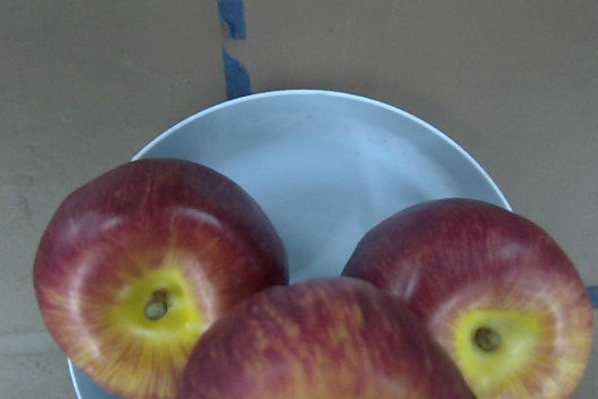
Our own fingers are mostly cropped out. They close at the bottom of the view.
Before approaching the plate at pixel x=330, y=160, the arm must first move 0.007 m right and 0.069 m up.
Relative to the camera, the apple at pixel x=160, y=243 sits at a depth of 0.149 m.
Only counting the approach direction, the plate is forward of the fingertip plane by 0.061 m.
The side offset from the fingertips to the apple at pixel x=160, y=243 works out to 0.046 m left.
